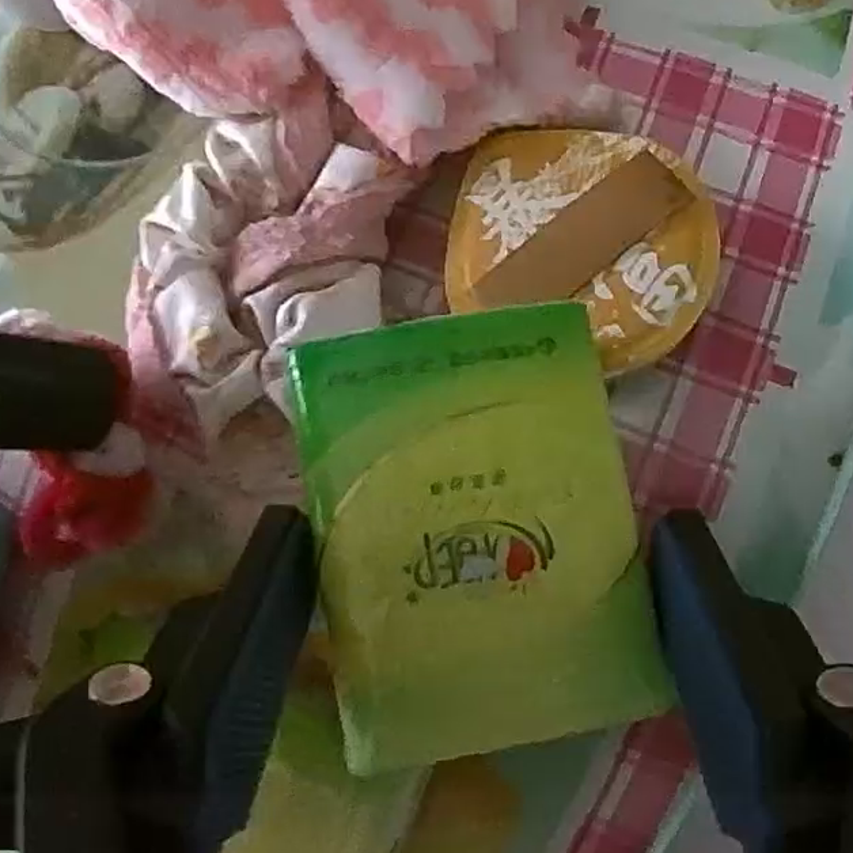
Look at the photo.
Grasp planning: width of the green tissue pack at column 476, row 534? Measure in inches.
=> Looks like 1.7 in.
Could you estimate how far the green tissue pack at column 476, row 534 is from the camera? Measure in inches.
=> Depth: 4.4 in.
